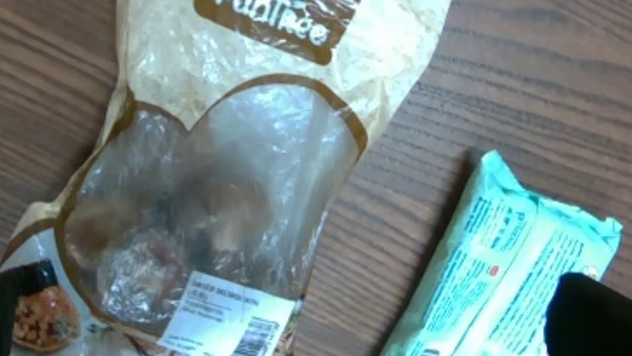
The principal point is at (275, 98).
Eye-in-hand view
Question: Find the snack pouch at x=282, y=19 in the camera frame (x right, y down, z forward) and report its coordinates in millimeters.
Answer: (3, -35, 252)

